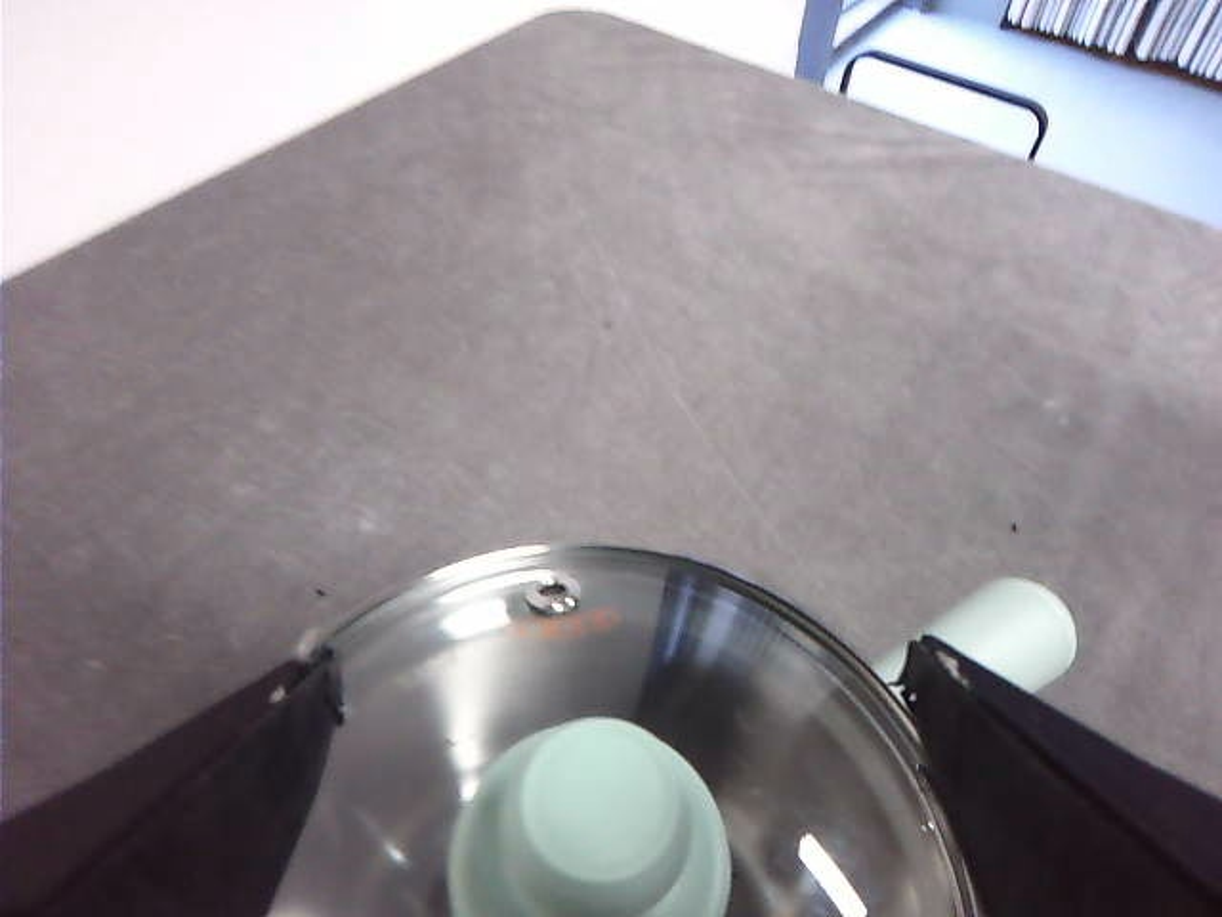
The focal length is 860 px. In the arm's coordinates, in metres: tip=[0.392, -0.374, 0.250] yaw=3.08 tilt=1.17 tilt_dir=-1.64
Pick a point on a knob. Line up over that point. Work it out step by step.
Knob: at (589, 826)
Where the gripper would land: (629, 760)
Error right in the image ≈ -0.006 m
Error up in the image ≈ -0.010 m
Image right, in the arm's axes = (cos(yaw), sin(yaw)) = (cos(3.08), sin(3.08)) = (-0.998, 0.062)
Image up, in the arm's axes = (-sin(yaw), cos(yaw)) = (-0.062, -0.998)
Move = error right * image right + error up * image up = -0.006 * (-0.998, 0.062) + (-0.010) * (-0.062, -0.998) = (0.007, 0.010) m
New position = tip + move = (0.392, -0.374) + (0.007, 0.010) = (0.399, -0.364) m
Length of the move = sqrt(0.007^2 + 0.010^2) = 0.012 m
Lined up to begin with (within 0.02 m)? 0.012 < 0.02, so yes
